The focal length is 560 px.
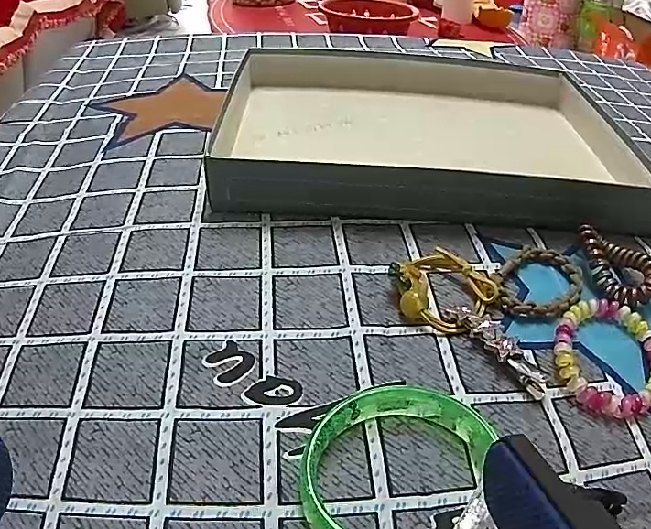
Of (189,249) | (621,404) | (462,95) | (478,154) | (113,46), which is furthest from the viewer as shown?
(113,46)

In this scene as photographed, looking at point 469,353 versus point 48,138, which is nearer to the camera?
point 469,353

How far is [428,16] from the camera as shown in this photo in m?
1.210

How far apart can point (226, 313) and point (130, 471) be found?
0.091 meters

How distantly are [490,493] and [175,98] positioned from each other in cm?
43.0

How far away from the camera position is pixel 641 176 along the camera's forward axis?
343mm

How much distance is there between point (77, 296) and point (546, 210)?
0.262 meters

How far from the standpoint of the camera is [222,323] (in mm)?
250

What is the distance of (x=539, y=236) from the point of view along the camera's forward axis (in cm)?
31.7

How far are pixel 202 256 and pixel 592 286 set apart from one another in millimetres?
210

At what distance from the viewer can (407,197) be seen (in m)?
0.311

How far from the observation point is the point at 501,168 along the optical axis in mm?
374

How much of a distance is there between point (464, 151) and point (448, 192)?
9.7cm

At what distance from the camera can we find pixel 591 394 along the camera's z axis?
0.715ft

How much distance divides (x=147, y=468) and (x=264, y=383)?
5.9 centimetres

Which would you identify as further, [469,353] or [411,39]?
[411,39]

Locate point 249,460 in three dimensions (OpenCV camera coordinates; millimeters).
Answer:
(-26, 71, 195)

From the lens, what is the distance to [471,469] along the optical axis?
19.7cm

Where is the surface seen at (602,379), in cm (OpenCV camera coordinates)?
(12.8, 5.1, 23.3)

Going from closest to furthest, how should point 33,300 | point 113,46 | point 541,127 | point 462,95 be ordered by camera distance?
point 33,300 → point 541,127 → point 462,95 → point 113,46

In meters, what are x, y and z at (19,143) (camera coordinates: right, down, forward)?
(-0.239, -0.098, 0.393)

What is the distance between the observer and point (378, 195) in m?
0.311

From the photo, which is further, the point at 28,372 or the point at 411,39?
the point at 411,39
